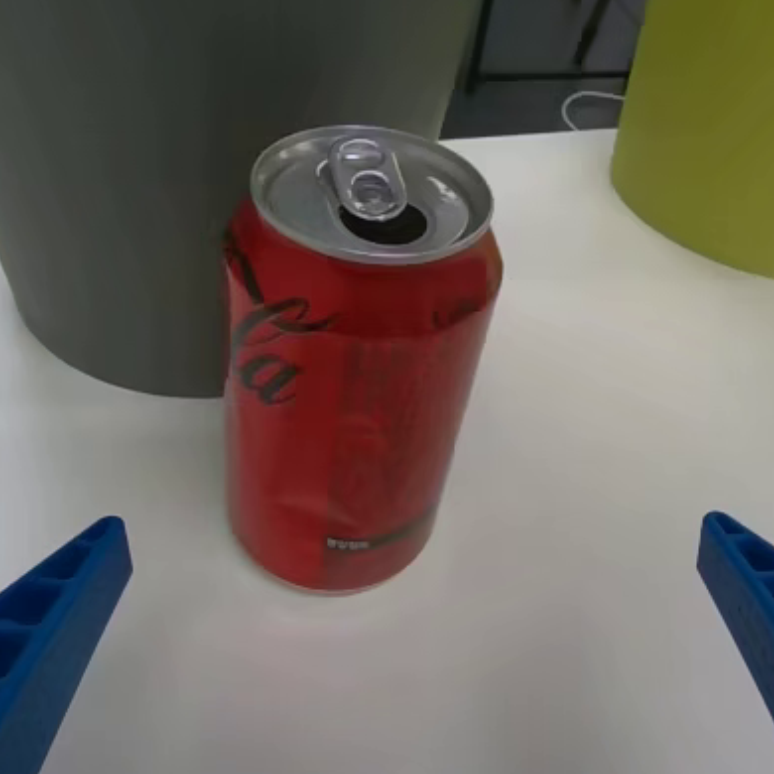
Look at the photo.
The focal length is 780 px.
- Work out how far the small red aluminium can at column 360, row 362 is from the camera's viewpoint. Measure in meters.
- 0.167 m, roughly.
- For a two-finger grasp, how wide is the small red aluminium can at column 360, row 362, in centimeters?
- 6.1 cm or so.
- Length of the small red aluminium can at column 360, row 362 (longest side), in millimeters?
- Looks like 131 mm.
